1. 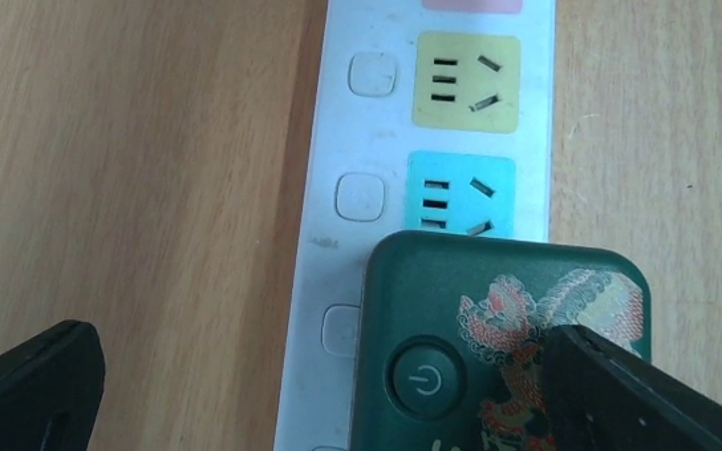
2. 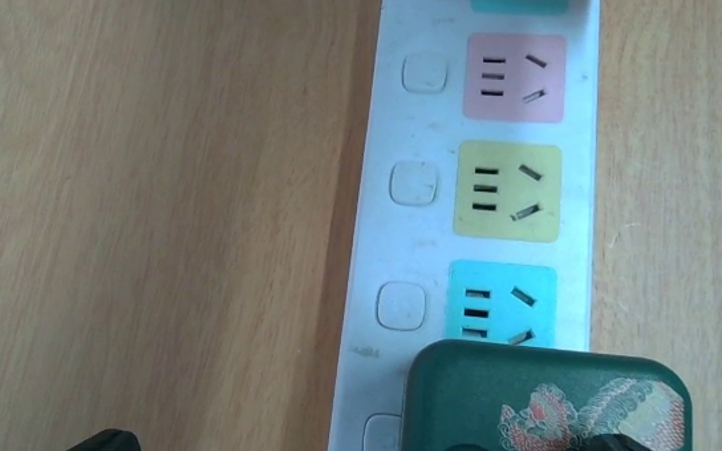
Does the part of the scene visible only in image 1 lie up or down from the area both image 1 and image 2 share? down
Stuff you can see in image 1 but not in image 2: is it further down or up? down
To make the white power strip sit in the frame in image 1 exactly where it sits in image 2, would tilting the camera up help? yes
